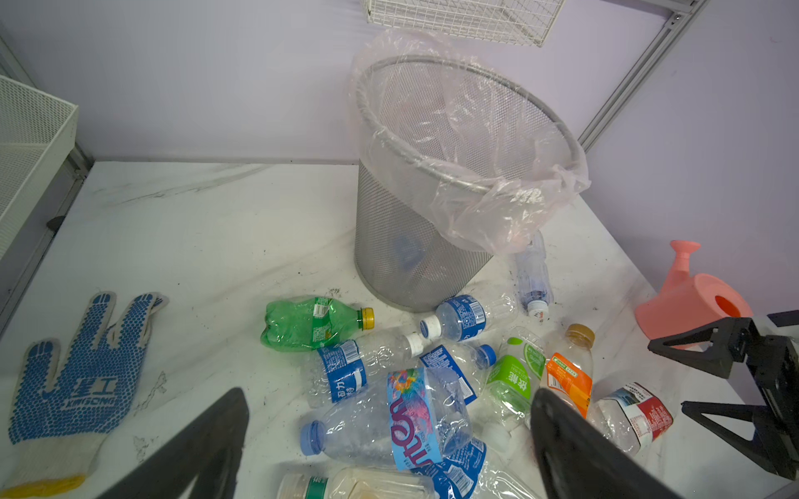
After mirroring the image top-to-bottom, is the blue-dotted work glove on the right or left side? left
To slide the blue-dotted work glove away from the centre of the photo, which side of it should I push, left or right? right
